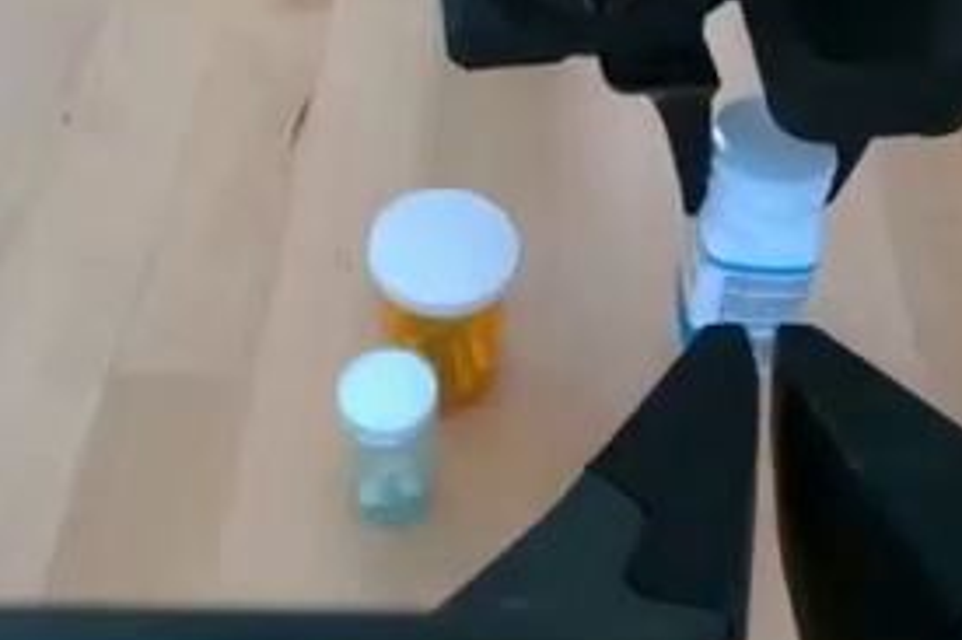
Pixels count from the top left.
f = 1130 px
<question>Is it left or right that the white bottle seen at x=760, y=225 needs to move in order to be horizontally centred in the image?
A: left B: right</question>
<answer>A</answer>
<question>Horizontally in the image, is the white bottle on the left or the right of the white cap seen at x=442, y=236?
A: right B: left</question>
<answer>A</answer>
<question>Do you think the white cap seen at x=442, y=236 is too wide for the gripper fingers if they open to 0.1 m?
A: Yes B: No</question>
<answer>B</answer>
